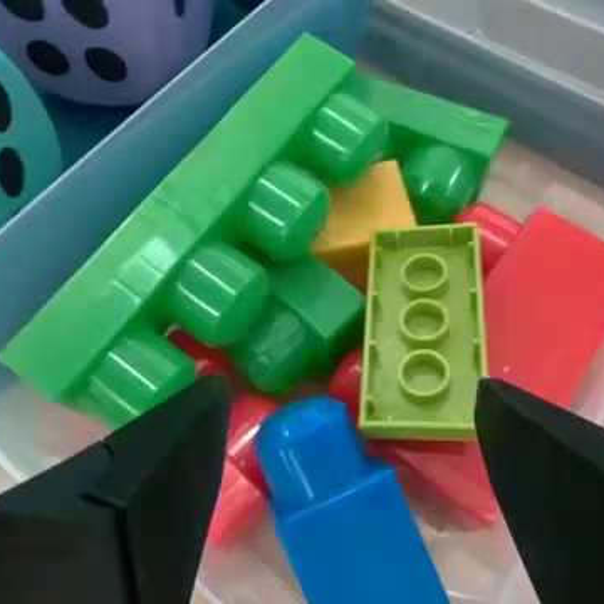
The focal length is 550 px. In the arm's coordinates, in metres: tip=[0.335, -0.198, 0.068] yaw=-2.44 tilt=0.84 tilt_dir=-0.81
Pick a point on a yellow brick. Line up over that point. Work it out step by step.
Yellow brick: at (371, 218)
Spot straight below the gripper: (352, 440)
Offset right in the image ≈ 0.009 m
Offset up in the image ≈ 0.074 m
Image right, in the arm's axes = (cos(yaw), sin(yaw)) = (cos(-2.44), sin(-2.44)) = (-0.764, -0.645)
Image up, in the arm's axes = (-sin(yaw), cos(yaw)) = (0.645, -0.764)
Move = offset right · image right + offset up · image up = 0.009 · (-0.764, -0.645) + 0.074 · (0.645, -0.764) = (0.041, -0.062) m
Target = tip + move = (0.335, -0.198) + (0.041, -0.062) = (0.376, -0.260) m
Distance to move = √(0.041² + (-0.062)²) = 0.074 m
Already lined up (within 0.02 m)? 0.074 ≥ 0.02, so no
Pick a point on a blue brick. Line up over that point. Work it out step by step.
Blue brick: at (328, 487)
Spot straight below the gripper: (352, 440)
Offset right in the image ≈ -0.007 m
Offset up in the image ≈ -0.011 m
Image right, in the arm's axes = (cos(yaw), sin(yaw)) = (cos(-2.44), sin(-2.44)) = (-0.764, -0.645)
Image up, in the arm's axes = (-sin(yaw), cos(yaw)) = (0.645, -0.764)
Move = offset right · image right + offset up · image up = -0.007 · (-0.764, -0.645) + (-0.011) · (0.645, -0.764) = (-0.002, 0.013) m
Target = tip + move = (0.335, -0.198) + (-0.002, 0.013) = (0.333, -0.185) m
Distance to move = √((-0.002)² + 0.013²) = 0.013 m
Already lined up (within 0.02 m)? 0.013 < 0.02, so yes
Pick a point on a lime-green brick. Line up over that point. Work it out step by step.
Lime-green brick: at (425, 333)
Spot straight below the gripper: (352, 440)
Offset right in the image ≈ 0.022 m
Offset up in the image ≈ 0.030 m
Image right, in the arm's axes = (cos(yaw), sin(yaw)) = (cos(-2.44), sin(-2.44)) = (-0.764, -0.645)
Image up, in the arm's axes = (-sin(yaw), cos(yaw)) = (0.645, -0.764)
Move = offset right · image right + offset up · image up = 0.022 · (-0.764, -0.645) + 0.030 · (0.645, -0.764) = (0.003, -0.037) m
Target = tip + move = (0.335, -0.198) + (0.003, -0.037) = (0.338, -0.235) m
Distance to move = √(0.003² + (-0.037)²) = 0.037 m
Already lined up (within 0.02 m)? 0.037 ≥ 0.02, so no
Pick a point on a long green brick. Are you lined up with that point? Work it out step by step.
Long green brick: at (212, 252)
Spot straight below the gripper: (352, 440)
Offset right in the image ≈ -0.037 m
Offset up in the image ≈ 0.048 m
Image right, in the arm's axes = (cos(yaw), sin(yaw)) = (cos(-2.44), sin(-2.44)) = (-0.764, -0.645)
Image up, in the arm's axes = (-sin(yaw), cos(yaw)) = (0.645, -0.764)
Move = offset right · image right + offset up · image up = -0.037 · (-0.764, -0.645) + 0.048 · (0.645, -0.764) = (0.059, -0.013) m
Target = tip + move = (0.335, -0.198) + (0.059, -0.013) = (0.394, -0.211) m
Distance to move = √(0.059² + (-0.013)²) = 0.060 m
Lined up (within 0.02 m)? 0.060 ≥ 0.02, so no
